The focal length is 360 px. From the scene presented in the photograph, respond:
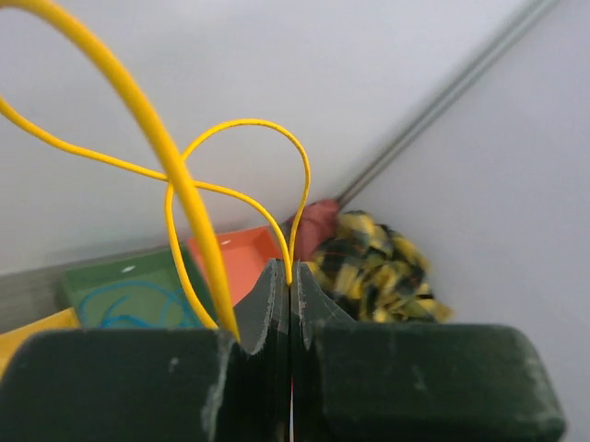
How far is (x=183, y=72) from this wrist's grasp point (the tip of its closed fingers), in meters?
0.28

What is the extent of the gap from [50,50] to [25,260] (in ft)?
1.00

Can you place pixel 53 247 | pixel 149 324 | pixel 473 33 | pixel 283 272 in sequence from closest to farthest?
pixel 283 272
pixel 53 247
pixel 149 324
pixel 473 33

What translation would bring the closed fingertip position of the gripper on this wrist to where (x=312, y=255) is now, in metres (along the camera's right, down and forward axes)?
(0.037, 0.050, 0.614)

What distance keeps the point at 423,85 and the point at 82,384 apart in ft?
2.36

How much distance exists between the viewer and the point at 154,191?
485 mm

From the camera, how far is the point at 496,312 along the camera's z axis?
0.71 meters

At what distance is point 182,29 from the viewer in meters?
0.32

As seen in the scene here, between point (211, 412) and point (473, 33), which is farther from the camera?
point (473, 33)

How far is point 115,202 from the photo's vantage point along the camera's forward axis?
0.46 metres

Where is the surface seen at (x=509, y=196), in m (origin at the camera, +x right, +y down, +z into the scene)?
(0.401, -0.050, 0.674)

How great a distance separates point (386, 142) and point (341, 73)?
0.32 meters

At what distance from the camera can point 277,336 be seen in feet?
0.24

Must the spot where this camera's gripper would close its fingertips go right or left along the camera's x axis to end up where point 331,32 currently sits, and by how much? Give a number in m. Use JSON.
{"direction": "right", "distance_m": 0.045}

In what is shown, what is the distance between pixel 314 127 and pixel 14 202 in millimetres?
400

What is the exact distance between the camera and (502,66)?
2.140 feet

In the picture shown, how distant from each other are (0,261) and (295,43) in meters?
0.44

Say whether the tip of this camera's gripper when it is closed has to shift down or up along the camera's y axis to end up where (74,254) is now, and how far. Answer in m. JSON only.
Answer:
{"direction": "down", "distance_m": 0.026}

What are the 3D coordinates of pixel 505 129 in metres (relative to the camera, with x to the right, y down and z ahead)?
(0.388, -0.173, 0.663)

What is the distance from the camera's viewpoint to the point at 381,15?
0.44 meters

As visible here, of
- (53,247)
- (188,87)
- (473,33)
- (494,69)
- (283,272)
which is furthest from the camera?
(494,69)

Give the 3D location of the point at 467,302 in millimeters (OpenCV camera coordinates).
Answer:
(356, 165, 745)

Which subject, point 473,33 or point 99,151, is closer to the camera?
point 99,151

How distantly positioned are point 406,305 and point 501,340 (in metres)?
0.76

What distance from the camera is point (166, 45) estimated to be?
0.32 m

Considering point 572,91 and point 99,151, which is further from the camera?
point 572,91

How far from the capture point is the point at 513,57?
640mm
